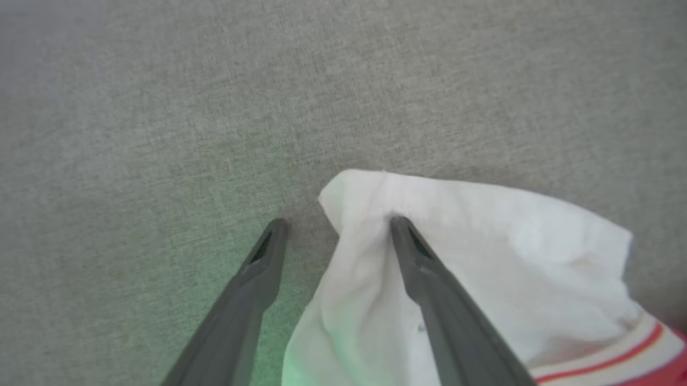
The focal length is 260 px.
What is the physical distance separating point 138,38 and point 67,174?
0.067 metres

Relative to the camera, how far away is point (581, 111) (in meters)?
0.105

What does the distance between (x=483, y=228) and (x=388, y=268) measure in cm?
4.0

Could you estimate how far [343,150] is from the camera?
0.350 feet

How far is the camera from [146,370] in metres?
0.103

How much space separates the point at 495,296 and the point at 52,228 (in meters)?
0.184

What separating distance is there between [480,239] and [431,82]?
0.066 meters

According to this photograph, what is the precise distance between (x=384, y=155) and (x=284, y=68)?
2.22 inches

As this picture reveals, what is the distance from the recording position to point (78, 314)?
0.104 m

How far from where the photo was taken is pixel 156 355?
0.341 ft

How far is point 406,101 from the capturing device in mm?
107

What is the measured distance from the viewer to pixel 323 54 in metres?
0.111

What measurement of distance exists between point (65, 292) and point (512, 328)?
0.595ft

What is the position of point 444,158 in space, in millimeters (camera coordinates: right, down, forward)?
(40, -10, 105)

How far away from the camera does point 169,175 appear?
11.1 centimetres

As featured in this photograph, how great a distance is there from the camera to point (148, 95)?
0.366 ft

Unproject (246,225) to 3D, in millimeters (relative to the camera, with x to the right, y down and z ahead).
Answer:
(-40, 17, 108)

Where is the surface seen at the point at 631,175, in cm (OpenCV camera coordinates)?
(11.9, -0.4, 10.3)
